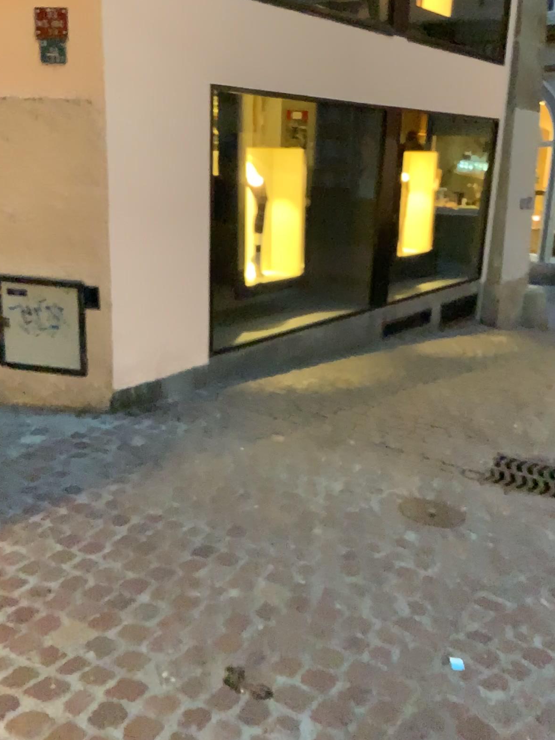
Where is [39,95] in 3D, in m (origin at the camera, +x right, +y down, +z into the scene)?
(-1.25, -1.44, 4.01)

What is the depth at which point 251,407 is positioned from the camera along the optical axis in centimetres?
458

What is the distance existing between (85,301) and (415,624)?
2637mm

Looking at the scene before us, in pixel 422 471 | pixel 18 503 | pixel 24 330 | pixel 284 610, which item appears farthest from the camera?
pixel 24 330

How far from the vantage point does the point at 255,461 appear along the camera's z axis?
378 centimetres

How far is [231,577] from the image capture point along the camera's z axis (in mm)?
2682

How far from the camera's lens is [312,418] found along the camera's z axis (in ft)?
14.7

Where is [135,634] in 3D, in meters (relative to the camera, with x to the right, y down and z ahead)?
(-0.43, 0.80, 2.32)

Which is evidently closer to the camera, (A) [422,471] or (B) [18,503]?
(B) [18,503]

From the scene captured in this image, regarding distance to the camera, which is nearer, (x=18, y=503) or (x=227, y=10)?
(x=18, y=503)

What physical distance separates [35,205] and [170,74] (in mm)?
1032

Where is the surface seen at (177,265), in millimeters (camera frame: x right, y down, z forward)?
(-590, -616, 4508)

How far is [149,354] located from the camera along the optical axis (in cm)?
455

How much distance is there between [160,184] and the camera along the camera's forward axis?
14.1 feet

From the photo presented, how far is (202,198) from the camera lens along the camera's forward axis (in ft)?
14.8

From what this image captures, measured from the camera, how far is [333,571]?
2.77 m

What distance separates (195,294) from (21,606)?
2.56 meters

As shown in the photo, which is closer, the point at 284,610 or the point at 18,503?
the point at 284,610

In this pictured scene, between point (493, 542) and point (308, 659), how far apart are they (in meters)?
1.14

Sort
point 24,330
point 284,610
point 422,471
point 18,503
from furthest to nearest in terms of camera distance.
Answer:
point 24,330
point 422,471
point 18,503
point 284,610

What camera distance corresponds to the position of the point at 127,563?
274 cm

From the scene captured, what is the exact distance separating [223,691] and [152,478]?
60.1 inches

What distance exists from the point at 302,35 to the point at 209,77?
0.88 m
